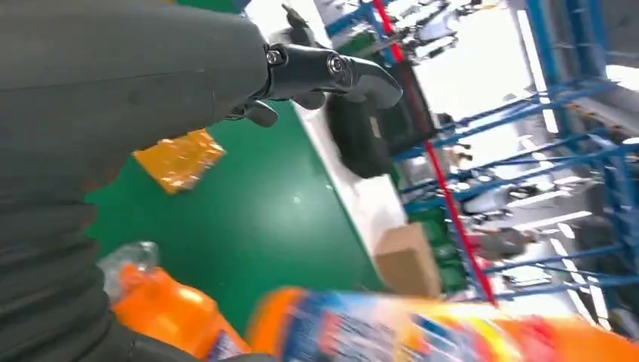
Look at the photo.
From the camera's point of view, is the spot at pixel (x=356, y=106) or the spot at pixel (x=406, y=83) farther away?
=> the spot at pixel (x=406, y=83)
From the camera's point of view, is the spot at pixel (x=353, y=51) or the spot at pixel (x=364, y=287) farther away?
=> the spot at pixel (x=353, y=51)
Depth reading at the spot at pixel (x=304, y=34)?
=> 79.6 cm
